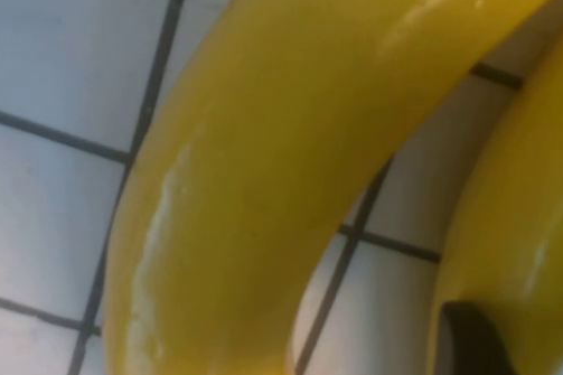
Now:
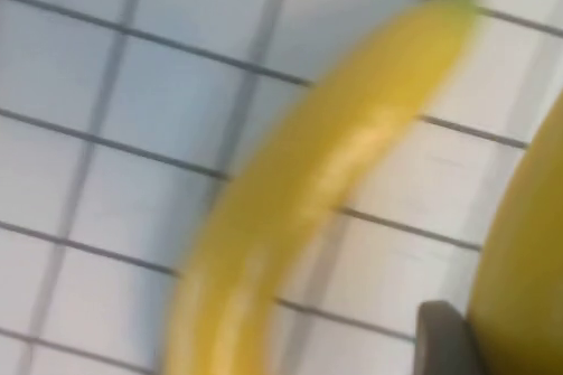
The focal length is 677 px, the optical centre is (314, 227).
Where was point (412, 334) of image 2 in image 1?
hidden
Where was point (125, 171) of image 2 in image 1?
out of view
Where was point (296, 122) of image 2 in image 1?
out of view
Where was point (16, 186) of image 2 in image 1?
out of view
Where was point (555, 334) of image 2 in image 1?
moved
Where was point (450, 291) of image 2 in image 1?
out of view
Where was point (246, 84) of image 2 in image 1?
out of view
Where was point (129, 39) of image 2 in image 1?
out of view
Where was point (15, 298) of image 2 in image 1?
out of view
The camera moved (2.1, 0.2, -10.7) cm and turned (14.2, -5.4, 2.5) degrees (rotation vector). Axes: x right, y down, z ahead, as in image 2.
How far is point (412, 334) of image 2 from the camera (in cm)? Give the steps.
Match in image 1: hidden, so can't triangulate
Depth by eye ≈ 25.2 cm
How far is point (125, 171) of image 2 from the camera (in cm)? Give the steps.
Match in image 1: out of view, so can't triangulate
Depth by eye ≈ 24.3 cm
